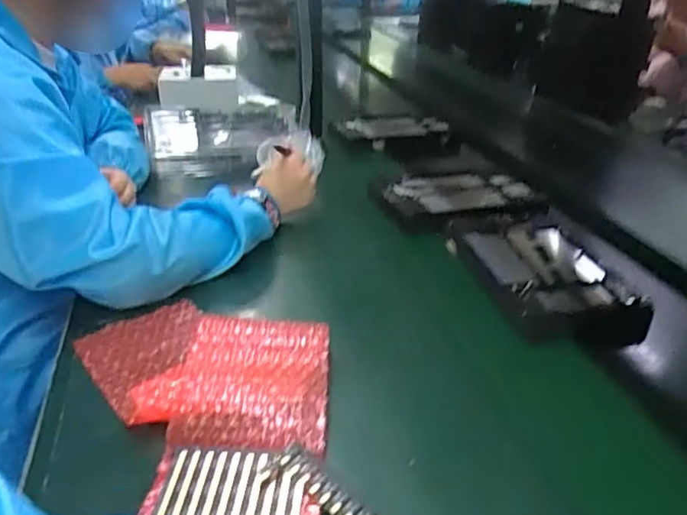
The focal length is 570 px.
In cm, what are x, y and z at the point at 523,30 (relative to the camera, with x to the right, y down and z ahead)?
(51.8, -65.2, 163.0)

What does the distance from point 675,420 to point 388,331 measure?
18.08 inches

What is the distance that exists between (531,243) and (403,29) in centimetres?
217.7

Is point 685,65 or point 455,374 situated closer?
point 455,374

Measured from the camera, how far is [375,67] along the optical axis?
2096mm

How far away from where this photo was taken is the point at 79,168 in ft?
1.881

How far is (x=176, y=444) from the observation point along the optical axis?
1.428 ft

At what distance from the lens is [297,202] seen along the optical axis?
795mm

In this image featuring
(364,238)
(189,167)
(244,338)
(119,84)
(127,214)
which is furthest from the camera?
(119,84)

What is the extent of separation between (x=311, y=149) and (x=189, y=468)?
59.8cm

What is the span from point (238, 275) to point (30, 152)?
0.820 feet

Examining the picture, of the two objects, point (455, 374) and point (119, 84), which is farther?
point (119, 84)

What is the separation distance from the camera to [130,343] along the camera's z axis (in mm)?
565

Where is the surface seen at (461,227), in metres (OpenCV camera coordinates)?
(0.155, -0.040, 0.746)

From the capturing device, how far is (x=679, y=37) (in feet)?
4.851

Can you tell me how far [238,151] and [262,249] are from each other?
0.274 metres

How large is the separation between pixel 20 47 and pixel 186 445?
1.483 feet

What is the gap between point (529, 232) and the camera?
0.738 meters

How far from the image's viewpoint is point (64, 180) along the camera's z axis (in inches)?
22.26

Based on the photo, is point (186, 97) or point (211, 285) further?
point (186, 97)

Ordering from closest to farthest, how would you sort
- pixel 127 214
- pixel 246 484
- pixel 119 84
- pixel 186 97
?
pixel 246 484 < pixel 127 214 < pixel 186 97 < pixel 119 84

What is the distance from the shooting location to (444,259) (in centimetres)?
72.2

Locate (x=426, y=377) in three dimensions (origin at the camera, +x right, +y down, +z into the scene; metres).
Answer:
(0.084, 0.120, 0.570)
